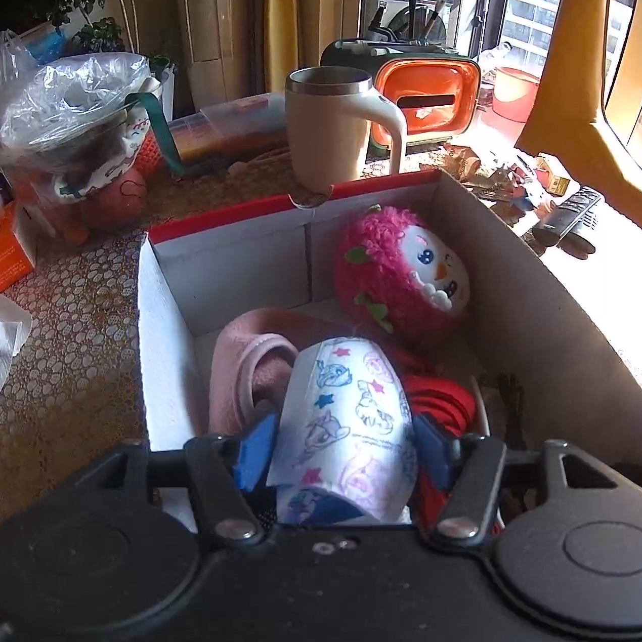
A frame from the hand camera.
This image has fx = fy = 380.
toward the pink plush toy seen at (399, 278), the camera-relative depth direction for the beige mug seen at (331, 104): closer
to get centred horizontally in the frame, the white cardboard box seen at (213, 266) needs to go right.
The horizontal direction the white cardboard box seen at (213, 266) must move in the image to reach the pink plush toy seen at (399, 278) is right.
